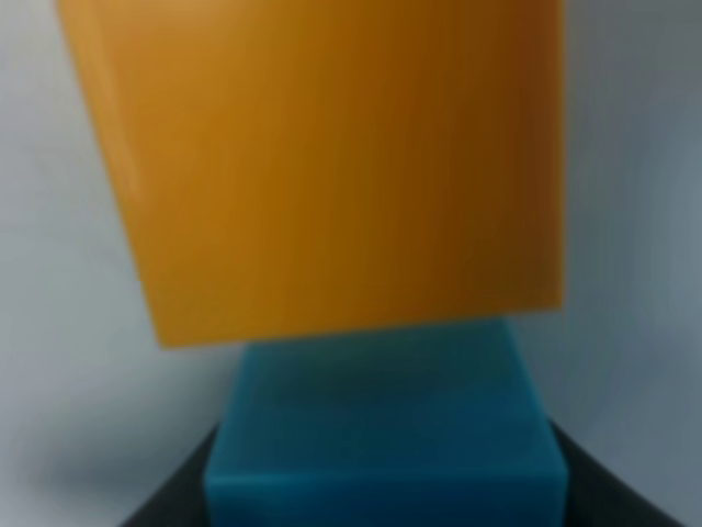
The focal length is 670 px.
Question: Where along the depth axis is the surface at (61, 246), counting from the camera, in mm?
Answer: That's 117 mm.

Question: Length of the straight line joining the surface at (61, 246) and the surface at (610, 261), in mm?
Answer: 97 mm or so.

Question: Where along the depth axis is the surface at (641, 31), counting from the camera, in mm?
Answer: Depth: 103 mm.

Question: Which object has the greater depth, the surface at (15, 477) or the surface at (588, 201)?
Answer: the surface at (15, 477)

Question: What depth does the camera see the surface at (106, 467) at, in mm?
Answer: It's 95 mm away.

